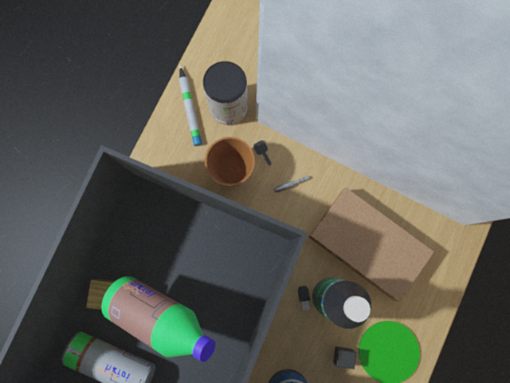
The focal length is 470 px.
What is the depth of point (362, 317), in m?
0.577
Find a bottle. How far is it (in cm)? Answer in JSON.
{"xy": [156, 320], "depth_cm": 61.2}
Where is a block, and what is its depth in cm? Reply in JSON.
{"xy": [344, 357], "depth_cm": 72.4}
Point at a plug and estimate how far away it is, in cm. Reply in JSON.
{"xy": [304, 298], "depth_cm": 75.7}
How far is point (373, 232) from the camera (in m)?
0.749
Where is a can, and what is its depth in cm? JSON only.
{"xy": [105, 361], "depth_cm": 69.9}
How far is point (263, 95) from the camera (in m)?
0.672
